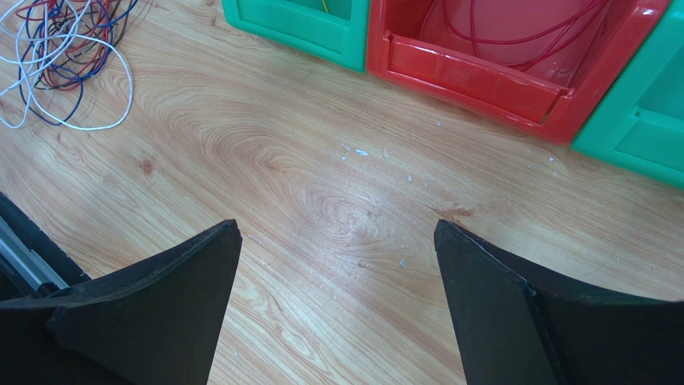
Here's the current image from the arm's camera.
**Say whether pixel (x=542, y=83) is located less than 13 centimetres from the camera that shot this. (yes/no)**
no

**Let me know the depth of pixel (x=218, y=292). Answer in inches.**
4.9

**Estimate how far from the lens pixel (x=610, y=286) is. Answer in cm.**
18.2

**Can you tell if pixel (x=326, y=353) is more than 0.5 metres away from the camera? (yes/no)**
no

